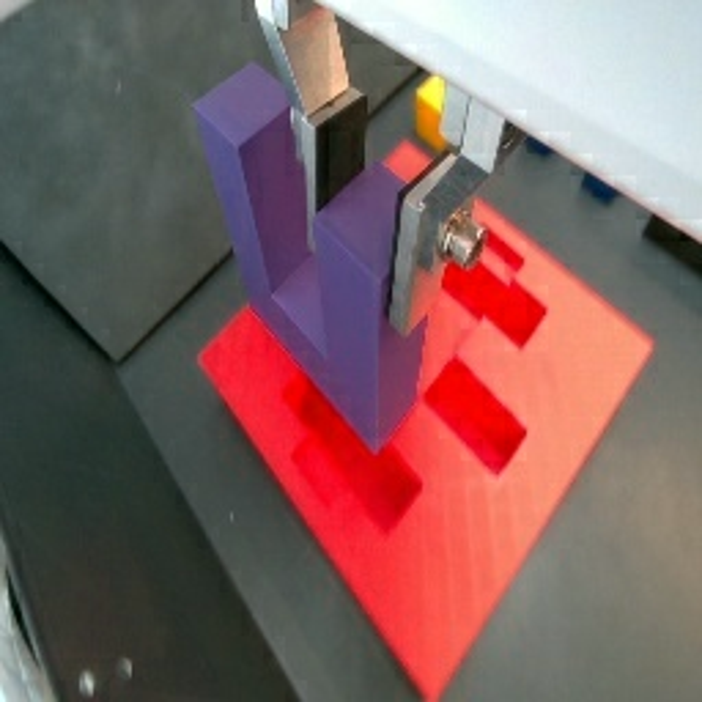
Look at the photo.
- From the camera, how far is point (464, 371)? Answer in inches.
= 11.9
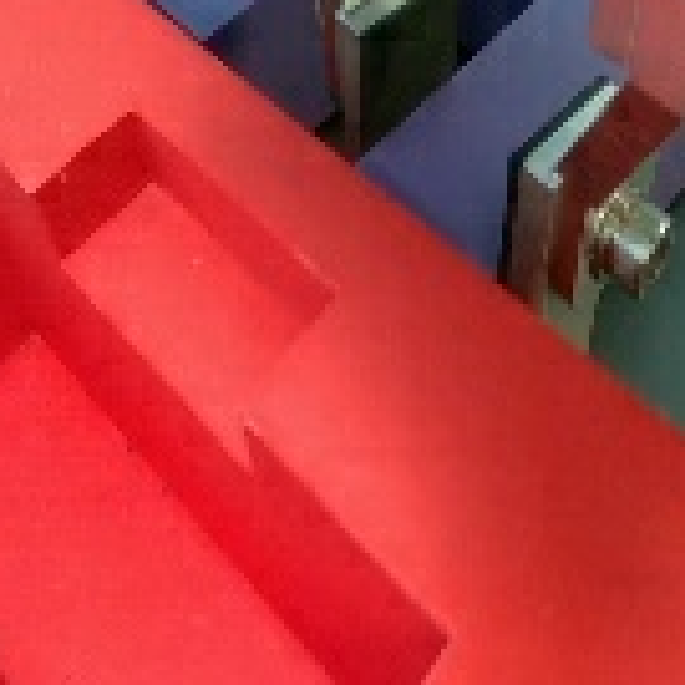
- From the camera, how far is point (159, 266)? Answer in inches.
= 4.6
